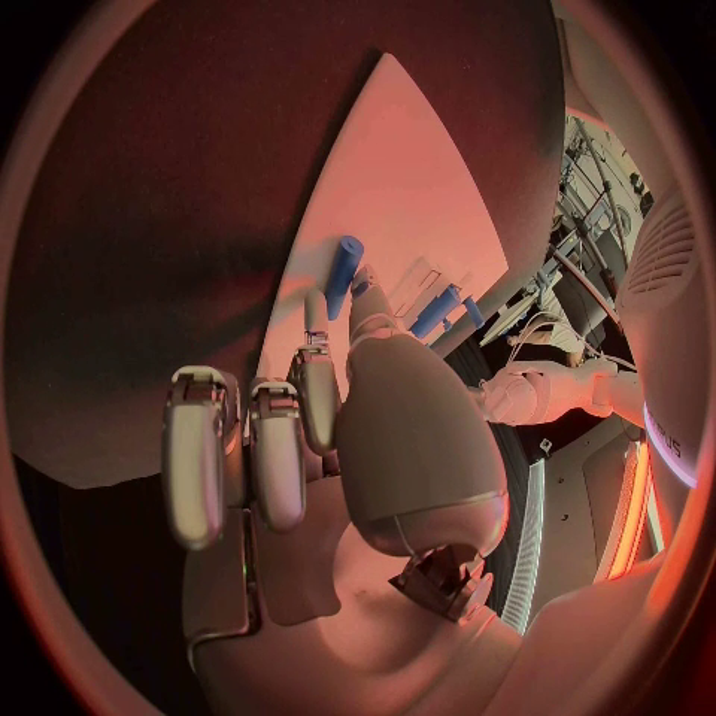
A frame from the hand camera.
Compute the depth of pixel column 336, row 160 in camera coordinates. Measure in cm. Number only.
7.3
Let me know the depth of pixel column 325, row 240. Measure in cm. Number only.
10.5
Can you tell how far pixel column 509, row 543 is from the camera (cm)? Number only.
122.3
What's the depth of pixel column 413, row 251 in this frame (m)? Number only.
0.149
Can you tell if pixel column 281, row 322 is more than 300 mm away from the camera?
No.
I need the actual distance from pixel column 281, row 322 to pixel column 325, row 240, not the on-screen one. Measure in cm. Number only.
6.0
